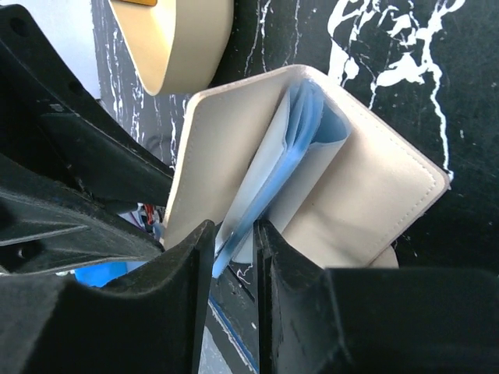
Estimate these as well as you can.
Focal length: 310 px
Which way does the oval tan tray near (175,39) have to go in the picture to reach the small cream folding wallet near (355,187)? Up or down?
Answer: Down.
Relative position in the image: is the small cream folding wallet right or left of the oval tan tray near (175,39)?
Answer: Right.
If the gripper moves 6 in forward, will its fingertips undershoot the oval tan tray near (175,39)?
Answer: No.
